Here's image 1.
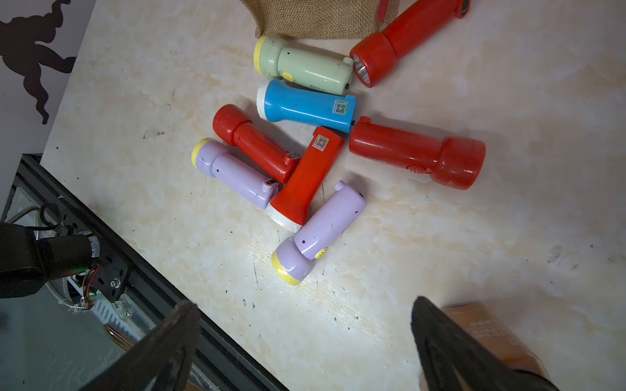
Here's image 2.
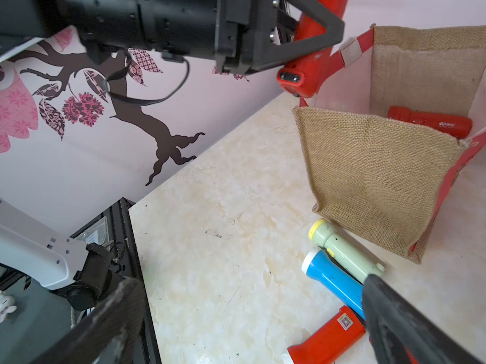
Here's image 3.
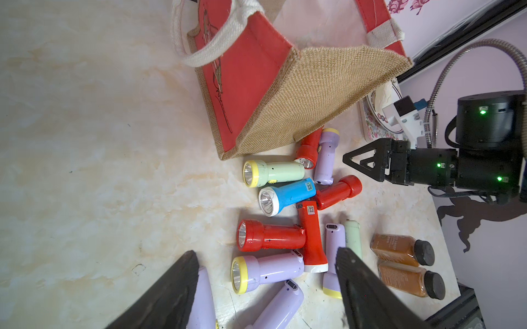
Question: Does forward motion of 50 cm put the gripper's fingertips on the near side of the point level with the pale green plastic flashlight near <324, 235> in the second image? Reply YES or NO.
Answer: NO.

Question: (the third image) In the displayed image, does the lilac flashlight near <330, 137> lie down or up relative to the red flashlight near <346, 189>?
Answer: Up.

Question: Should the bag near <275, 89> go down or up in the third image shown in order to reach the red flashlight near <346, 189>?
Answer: Down.

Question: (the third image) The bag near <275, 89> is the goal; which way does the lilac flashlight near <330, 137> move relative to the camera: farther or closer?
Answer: Closer.

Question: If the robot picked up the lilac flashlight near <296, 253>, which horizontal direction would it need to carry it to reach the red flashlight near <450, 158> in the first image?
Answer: Right.

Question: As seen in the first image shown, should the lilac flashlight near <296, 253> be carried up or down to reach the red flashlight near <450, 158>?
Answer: Up.

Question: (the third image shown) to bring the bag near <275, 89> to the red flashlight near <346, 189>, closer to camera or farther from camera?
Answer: Farther.

